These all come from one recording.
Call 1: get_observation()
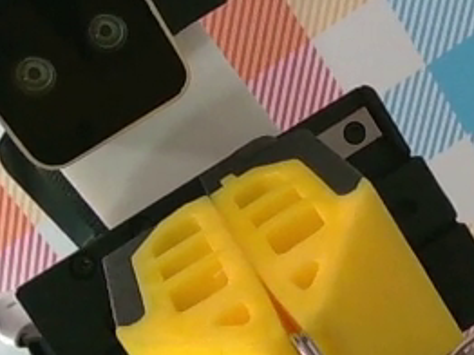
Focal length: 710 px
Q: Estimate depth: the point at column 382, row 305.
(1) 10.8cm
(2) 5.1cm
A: (1) 10.8cm
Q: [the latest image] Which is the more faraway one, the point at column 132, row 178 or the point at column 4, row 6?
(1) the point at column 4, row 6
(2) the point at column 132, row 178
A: (2) the point at column 132, row 178
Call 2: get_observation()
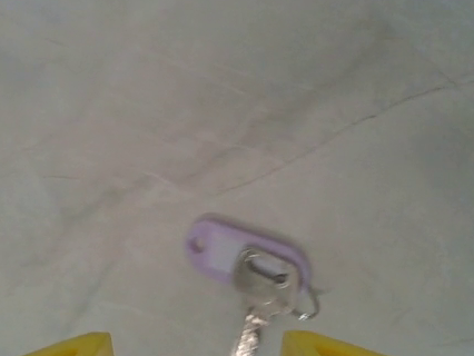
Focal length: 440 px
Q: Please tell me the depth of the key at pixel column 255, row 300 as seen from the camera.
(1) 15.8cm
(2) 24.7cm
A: (1) 15.8cm
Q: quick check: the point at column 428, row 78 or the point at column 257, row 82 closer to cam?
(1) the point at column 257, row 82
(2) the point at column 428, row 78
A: (2) the point at column 428, row 78
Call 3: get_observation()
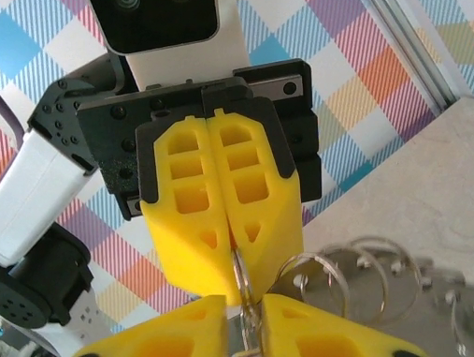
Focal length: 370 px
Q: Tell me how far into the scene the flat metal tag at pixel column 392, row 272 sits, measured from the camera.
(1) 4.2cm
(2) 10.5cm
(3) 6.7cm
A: (2) 10.5cm
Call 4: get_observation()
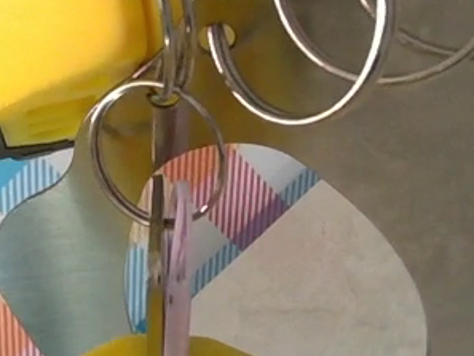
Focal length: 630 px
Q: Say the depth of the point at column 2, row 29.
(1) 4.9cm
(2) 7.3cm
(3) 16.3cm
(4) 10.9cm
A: (2) 7.3cm
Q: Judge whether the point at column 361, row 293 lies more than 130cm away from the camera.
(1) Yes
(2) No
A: (2) No
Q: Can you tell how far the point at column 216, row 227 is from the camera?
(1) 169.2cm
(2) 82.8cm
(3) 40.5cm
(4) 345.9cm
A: (2) 82.8cm
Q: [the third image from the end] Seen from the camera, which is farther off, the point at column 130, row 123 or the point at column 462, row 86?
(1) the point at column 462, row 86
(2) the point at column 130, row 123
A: (2) the point at column 130, row 123
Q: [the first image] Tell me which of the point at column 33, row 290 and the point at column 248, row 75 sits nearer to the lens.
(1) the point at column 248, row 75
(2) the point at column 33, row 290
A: (2) the point at column 33, row 290
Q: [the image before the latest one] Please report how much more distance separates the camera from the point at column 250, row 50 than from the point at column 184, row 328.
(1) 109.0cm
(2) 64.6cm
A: (2) 64.6cm
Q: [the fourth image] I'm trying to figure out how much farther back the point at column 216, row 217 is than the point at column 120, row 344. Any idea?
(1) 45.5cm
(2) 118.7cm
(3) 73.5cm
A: (3) 73.5cm
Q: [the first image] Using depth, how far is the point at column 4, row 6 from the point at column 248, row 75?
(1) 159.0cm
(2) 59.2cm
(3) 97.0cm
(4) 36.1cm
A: (2) 59.2cm
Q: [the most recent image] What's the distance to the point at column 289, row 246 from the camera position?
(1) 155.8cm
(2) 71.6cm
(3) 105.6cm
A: (2) 71.6cm
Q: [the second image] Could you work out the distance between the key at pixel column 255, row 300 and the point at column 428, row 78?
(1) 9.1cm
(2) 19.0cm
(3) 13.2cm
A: (1) 9.1cm
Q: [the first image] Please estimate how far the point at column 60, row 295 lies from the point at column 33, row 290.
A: 0.6cm
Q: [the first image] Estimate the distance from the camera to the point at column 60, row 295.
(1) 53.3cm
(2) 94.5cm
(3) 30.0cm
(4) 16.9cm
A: (4) 16.9cm
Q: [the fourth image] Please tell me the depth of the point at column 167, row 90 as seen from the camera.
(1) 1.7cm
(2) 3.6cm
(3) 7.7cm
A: (3) 7.7cm
